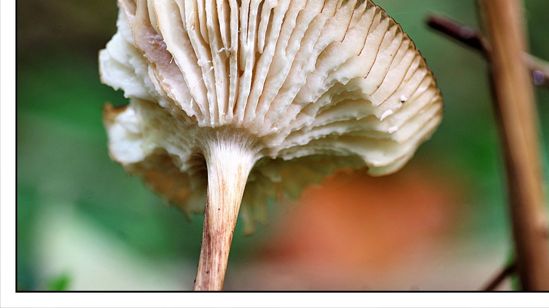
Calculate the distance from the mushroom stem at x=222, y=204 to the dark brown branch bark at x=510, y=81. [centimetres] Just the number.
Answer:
4.0
